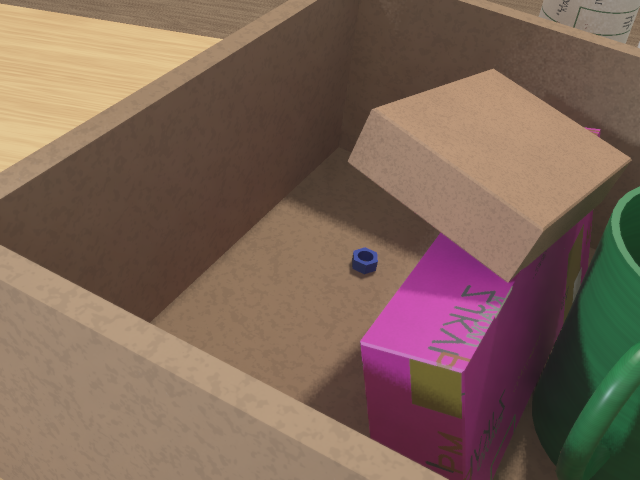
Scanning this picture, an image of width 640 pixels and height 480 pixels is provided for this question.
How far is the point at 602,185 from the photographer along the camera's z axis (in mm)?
332

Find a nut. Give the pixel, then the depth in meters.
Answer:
[368,261], 0.421 meters

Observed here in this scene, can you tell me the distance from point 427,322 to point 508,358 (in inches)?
1.91

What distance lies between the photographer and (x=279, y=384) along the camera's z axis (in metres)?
0.360

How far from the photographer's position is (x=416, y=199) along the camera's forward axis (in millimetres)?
303

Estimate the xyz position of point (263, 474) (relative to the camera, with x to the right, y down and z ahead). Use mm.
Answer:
(-15, 63, 214)

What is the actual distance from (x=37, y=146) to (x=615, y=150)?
332mm

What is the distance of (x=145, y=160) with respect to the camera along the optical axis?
322mm

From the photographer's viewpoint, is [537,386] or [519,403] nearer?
[519,403]

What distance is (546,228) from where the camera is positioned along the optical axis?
0.916 feet

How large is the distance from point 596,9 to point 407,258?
0.174 m

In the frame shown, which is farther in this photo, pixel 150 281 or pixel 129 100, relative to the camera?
pixel 150 281

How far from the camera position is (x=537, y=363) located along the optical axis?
35.8cm

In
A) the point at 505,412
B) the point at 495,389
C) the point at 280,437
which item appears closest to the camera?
the point at 280,437

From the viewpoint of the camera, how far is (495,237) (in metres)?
0.288

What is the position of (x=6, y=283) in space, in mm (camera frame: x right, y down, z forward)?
(-90, 12, 228)

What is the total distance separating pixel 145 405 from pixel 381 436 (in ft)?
0.337

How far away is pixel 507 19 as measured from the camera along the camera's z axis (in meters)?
0.415
